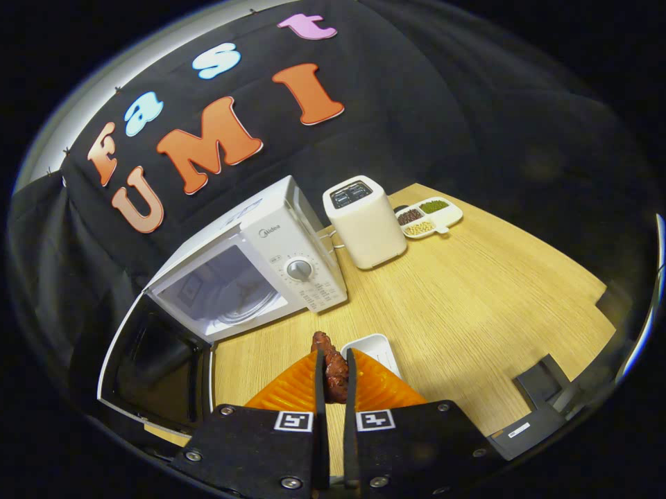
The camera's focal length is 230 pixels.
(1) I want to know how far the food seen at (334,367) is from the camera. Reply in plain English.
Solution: The range from the camera to the food seen at (334,367) is 114 millimetres.
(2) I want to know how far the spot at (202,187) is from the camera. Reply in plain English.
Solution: The range from the camera to the spot at (202,187) is 717 millimetres.
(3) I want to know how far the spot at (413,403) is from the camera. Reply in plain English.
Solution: The range from the camera to the spot at (413,403) is 72 millimetres.
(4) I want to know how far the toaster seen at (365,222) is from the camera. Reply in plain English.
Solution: The range from the camera to the toaster seen at (365,222) is 413 millimetres.
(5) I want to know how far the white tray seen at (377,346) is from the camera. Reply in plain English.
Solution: The range from the camera to the white tray seen at (377,346) is 290 millimetres.
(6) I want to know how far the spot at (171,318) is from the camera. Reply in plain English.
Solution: The range from the camera to the spot at (171,318) is 409 millimetres.
